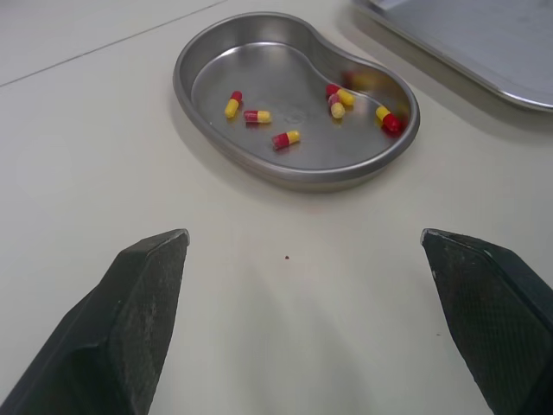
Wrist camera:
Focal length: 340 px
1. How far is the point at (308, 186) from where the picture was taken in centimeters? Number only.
19.0
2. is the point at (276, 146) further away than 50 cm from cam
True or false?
false
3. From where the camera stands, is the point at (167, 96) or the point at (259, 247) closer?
point at (259, 247)
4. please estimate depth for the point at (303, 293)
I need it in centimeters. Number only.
16.9
